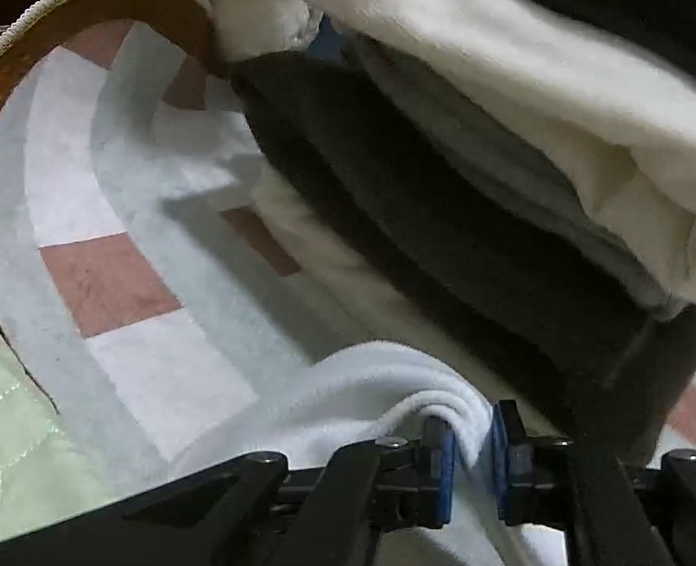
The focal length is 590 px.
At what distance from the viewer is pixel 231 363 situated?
27.0cm

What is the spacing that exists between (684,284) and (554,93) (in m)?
0.076

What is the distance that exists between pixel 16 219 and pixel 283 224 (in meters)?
0.148

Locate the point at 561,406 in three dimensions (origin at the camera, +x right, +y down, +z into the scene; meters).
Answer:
(0.085, 0.051, 0.224)

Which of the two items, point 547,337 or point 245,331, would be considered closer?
point 547,337

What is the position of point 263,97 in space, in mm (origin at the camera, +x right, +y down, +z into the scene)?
(-44, -91, 280)

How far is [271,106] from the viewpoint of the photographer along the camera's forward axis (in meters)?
0.278

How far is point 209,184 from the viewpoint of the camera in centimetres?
38.0

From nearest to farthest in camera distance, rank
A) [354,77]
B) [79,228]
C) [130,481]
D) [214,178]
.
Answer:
[130,481] < [354,77] < [79,228] < [214,178]

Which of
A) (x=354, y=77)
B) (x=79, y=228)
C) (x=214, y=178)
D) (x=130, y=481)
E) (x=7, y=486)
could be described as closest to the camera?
(x=7, y=486)

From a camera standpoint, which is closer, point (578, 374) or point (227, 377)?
point (578, 374)

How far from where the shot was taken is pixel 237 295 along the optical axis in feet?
1.008

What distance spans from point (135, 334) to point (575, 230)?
19.9 cm

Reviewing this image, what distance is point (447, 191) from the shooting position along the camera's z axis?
0.235 metres

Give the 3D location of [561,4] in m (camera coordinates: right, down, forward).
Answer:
(0.084, -0.116, 0.213)

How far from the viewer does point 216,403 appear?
249 mm

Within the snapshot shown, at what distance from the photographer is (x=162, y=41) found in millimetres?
370

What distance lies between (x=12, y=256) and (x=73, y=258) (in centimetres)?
3.6

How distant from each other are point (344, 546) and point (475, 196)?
18.4 cm

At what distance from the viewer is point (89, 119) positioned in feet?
1.102

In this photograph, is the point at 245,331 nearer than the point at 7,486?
No

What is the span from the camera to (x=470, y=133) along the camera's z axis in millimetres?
224
